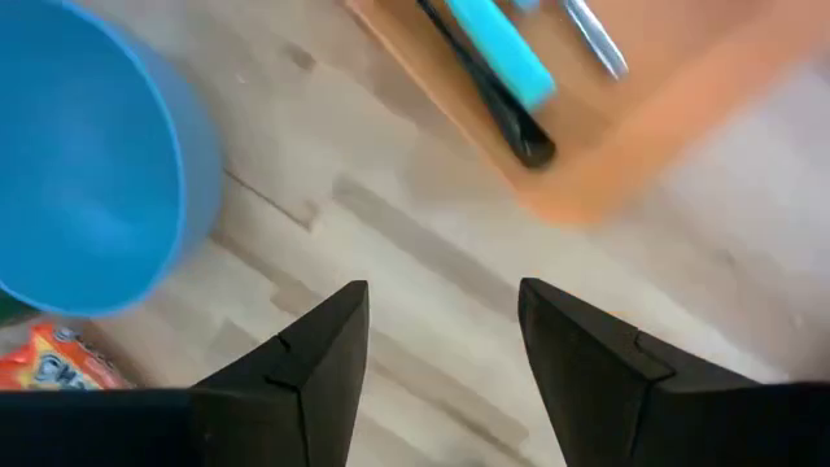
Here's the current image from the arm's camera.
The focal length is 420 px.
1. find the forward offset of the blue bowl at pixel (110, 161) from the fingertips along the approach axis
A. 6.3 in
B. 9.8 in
A
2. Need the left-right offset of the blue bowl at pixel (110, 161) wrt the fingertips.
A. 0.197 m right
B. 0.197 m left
B
